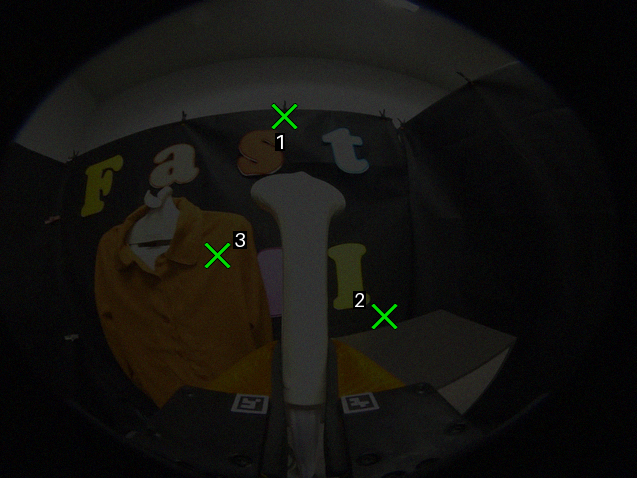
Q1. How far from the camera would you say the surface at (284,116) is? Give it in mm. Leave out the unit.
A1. 894

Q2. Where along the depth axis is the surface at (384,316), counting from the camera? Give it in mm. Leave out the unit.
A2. 919

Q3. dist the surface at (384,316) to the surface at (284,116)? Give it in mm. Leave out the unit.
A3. 1196

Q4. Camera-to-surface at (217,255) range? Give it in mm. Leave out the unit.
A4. 376

